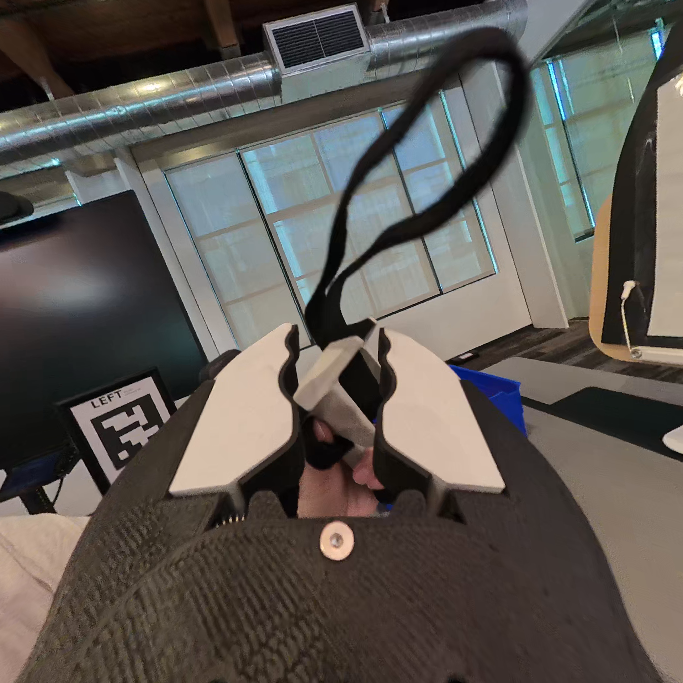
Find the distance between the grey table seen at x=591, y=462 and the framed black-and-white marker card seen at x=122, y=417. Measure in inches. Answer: That's roughly 39.9 in.
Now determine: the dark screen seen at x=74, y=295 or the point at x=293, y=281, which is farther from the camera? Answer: The point at x=293, y=281 lies farther out.
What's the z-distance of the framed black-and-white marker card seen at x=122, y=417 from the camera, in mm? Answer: 778 mm from the camera.
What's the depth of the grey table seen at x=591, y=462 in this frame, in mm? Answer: I'd say 391 mm.
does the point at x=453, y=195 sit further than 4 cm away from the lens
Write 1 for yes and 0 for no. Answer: 1
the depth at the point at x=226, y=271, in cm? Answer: 283.3 cm or so.
